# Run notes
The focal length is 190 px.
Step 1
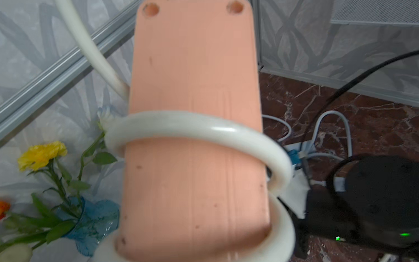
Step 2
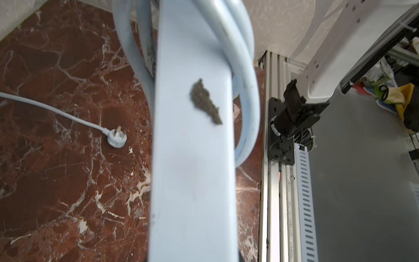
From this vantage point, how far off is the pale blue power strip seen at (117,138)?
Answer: 388 mm
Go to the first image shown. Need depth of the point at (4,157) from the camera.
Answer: 309 mm
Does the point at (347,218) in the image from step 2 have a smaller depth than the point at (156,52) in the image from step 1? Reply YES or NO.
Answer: NO
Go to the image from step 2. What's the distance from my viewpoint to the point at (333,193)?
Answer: 496 mm
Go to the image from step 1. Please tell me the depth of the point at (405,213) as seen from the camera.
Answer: 145 mm
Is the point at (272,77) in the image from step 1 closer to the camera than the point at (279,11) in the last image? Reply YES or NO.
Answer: NO
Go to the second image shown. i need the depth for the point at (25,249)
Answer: 270 mm
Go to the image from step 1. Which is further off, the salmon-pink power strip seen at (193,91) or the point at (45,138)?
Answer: the point at (45,138)
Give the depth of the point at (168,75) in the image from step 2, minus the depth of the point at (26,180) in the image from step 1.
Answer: -278 mm
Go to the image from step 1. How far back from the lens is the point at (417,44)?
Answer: 528 mm
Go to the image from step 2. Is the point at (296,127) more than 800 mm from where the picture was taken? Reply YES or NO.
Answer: NO
